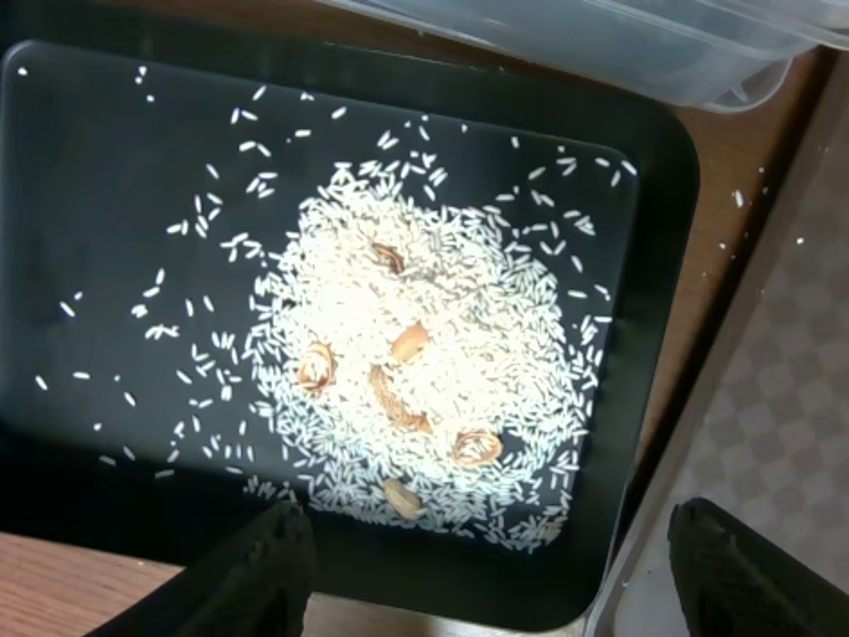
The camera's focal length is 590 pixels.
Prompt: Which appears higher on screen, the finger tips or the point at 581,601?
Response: The finger tips

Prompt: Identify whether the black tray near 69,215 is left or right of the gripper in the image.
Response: Left

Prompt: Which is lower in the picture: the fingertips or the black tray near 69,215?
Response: The fingertips

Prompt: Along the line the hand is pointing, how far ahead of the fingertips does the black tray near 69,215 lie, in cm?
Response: 15.4 cm

